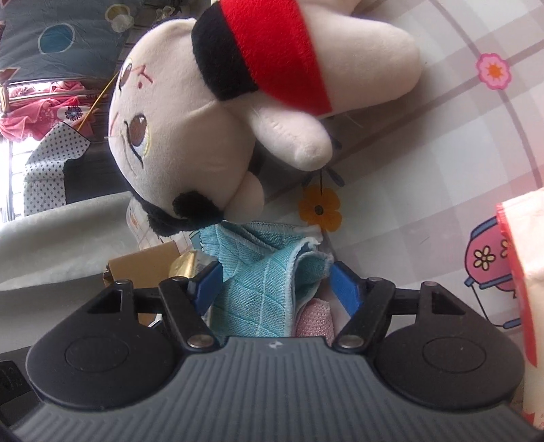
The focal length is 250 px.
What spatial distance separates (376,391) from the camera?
3.8 cm

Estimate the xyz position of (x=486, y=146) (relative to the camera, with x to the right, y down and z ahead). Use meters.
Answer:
(0.106, -0.031, 0.093)

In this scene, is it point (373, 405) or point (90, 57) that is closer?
point (373, 405)

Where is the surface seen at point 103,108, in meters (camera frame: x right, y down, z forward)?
(-1.281, -0.743, 1.468)

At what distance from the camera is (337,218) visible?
0.166 meters

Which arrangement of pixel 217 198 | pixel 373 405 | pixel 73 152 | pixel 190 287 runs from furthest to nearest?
pixel 73 152
pixel 217 198
pixel 190 287
pixel 373 405

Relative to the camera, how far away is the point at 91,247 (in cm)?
82.1

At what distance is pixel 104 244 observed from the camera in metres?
0.852

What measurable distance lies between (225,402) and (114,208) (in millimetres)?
1075

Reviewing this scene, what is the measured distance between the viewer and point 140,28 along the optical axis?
0.956 meters

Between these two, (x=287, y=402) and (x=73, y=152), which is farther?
(x=73, y=152)

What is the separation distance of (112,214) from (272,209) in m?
0.953

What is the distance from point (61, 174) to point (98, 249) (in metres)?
0.508

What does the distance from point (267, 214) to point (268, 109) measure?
111 millimetres

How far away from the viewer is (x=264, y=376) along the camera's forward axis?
4.6 cm

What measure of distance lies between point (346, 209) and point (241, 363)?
0.126 meters

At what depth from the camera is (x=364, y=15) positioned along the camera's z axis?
11.6 cm

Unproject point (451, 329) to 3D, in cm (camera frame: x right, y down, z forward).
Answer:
(4.9, 3.4, 5.3)

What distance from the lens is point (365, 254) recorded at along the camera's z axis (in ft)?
0.512

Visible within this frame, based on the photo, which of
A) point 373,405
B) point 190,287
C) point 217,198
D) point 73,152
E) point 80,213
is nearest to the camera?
point 373,405

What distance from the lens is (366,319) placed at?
0.068m

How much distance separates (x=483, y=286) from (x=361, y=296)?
0.087m

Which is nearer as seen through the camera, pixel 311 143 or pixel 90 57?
pixel 311 143
